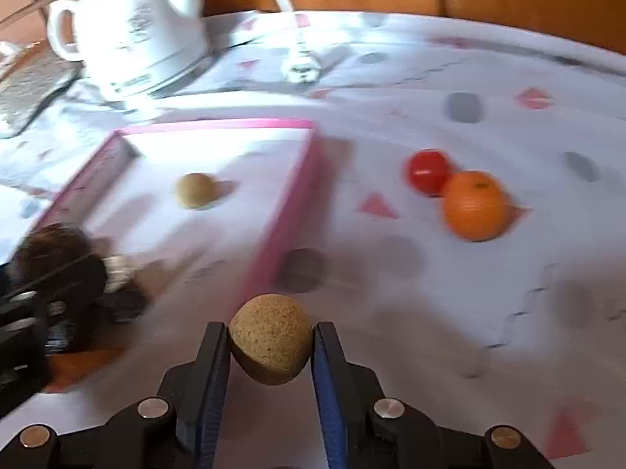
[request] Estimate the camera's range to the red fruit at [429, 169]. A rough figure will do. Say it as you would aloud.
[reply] twenty-two centimetres
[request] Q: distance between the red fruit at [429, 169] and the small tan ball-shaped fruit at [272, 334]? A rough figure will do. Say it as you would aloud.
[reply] sixteen centimetres
